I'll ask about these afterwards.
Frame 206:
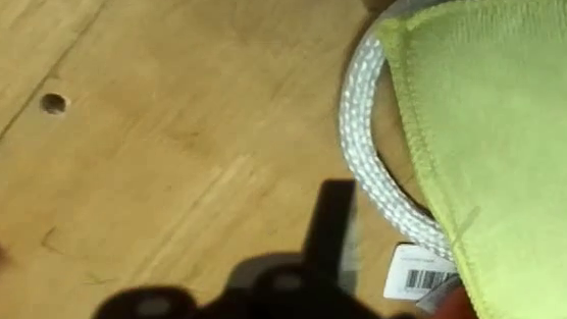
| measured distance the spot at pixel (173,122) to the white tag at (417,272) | 13.3 centimetres |
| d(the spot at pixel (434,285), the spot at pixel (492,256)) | 7.5 centimetres |
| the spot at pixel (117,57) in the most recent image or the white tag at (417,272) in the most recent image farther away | the white tag at (417,272) in the most recent image |
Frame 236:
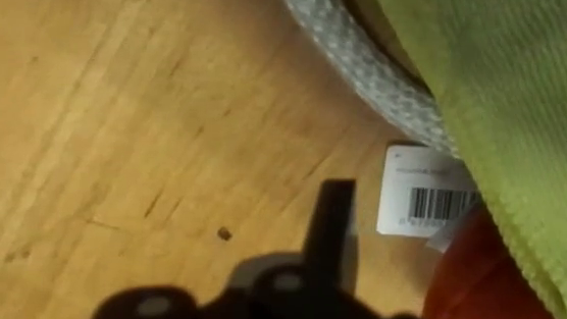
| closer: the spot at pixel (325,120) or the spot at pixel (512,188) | the spot at pixel (512,188) |
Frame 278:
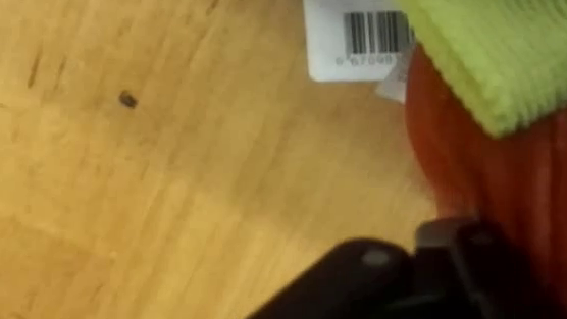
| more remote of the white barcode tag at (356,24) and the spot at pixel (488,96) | the white barcode tag at (356,24) |
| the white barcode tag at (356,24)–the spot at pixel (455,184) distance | 5.6 centimetres |
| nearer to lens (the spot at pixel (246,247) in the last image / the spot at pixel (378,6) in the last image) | the spot at pixel (378,6) in the last image |
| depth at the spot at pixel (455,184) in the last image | 13.9 centimetres |
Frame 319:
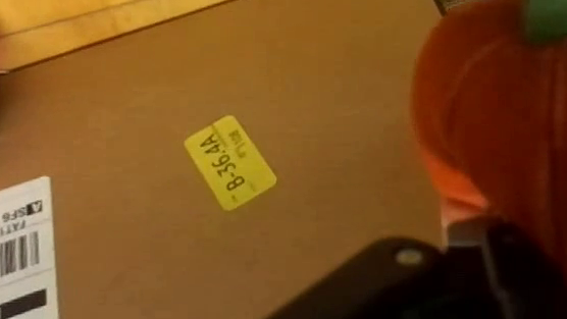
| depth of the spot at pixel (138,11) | 40.4 centimetres |
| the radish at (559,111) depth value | 12.2 centimetres |
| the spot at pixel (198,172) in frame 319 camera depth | 34.0 centimetres |
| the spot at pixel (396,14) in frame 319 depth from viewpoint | 36.8 centimetres |
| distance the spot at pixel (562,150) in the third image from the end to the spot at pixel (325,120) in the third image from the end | 8.2 centimetres |
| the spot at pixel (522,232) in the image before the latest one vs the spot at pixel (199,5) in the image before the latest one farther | the spot at pixel (199,5) in the image before the latest one |
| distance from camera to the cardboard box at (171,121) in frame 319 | 36.2 centimetres |
